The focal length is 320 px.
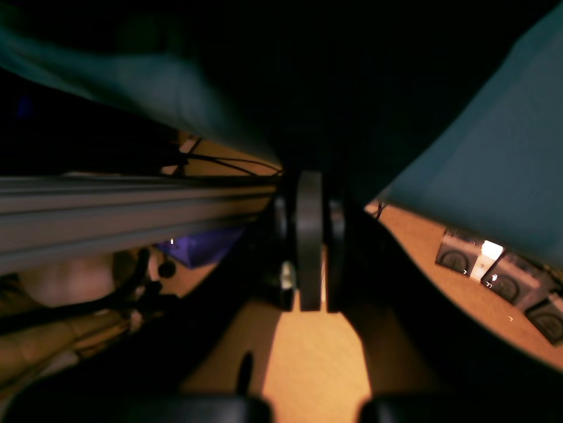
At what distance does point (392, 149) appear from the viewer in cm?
17.9

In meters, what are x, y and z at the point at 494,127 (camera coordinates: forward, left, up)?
(0.154, -0.110, 0.043)

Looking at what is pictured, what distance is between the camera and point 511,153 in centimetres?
15.1

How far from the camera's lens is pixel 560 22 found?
135 millimetres

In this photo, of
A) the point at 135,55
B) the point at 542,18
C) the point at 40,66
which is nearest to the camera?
the point at 542,18

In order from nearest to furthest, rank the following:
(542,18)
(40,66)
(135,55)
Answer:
(542,18)
(135,55)
(40,66)

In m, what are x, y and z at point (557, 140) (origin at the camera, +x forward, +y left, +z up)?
(0.141, -0.134, 0.035)

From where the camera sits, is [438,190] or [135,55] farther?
[135,55]

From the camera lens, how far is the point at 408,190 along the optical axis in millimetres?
179

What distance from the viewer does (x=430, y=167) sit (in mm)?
171

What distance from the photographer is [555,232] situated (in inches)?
5.69

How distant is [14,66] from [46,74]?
0.076 metres

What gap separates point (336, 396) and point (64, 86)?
1103mm

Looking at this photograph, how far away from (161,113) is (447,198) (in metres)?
0.254

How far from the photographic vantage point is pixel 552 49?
0.452 ft

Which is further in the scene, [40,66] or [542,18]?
[40,66]

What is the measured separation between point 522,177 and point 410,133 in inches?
2.42

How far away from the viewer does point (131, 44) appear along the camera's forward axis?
0.304 meters

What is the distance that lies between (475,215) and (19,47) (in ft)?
1.700

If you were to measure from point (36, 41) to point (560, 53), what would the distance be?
0.490 m

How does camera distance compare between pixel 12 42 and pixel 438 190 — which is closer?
pixel 438 190

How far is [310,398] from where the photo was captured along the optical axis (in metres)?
1.121

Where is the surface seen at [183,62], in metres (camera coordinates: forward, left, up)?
(0.271, 0.078, 0.120)
